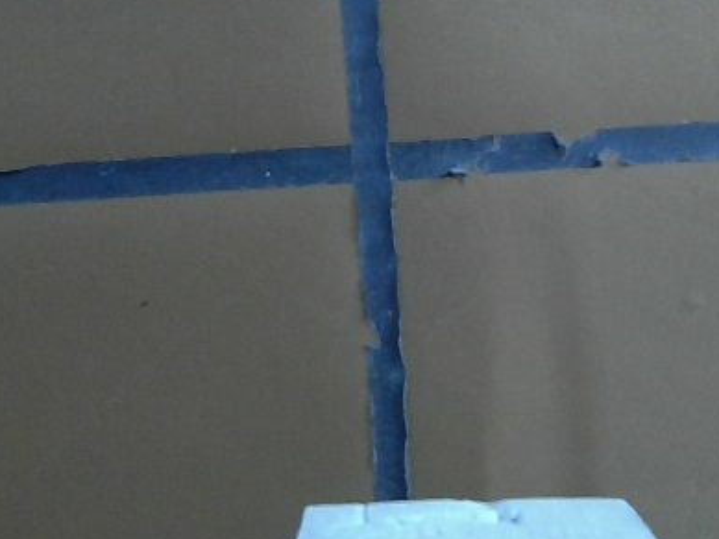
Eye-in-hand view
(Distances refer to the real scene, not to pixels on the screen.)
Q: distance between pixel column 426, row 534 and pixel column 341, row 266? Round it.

Around 4 in, point to point.

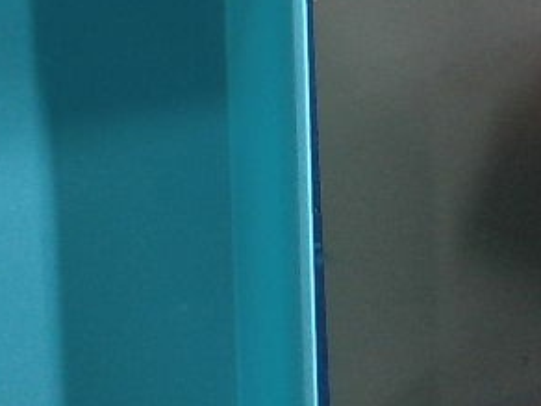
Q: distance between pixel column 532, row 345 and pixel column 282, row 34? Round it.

Around 8 in, point to point.

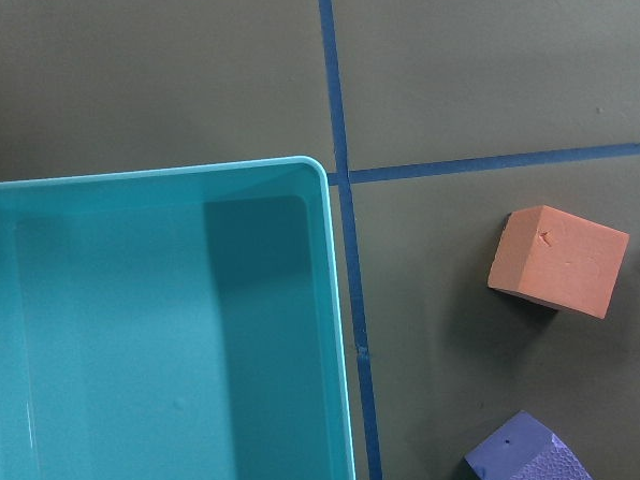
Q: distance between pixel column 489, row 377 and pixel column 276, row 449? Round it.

Around 7 in, point to point.

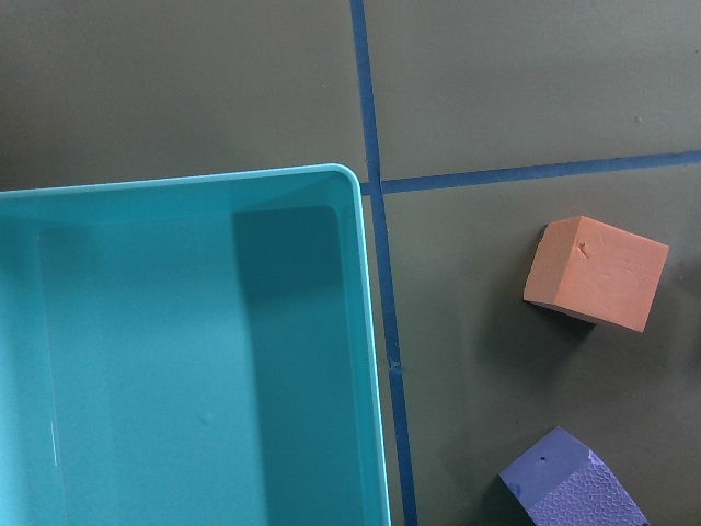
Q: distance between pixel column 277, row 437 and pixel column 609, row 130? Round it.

Around 14 in, point to point.

